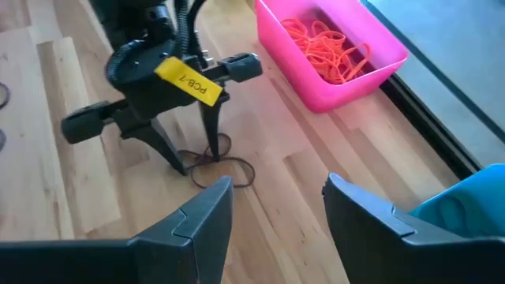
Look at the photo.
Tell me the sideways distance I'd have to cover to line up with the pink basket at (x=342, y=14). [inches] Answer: 4.4 in to the right, more or less.
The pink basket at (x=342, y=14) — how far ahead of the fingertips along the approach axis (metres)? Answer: 0.317 m more.
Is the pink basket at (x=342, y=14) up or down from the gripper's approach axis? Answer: Shift up.
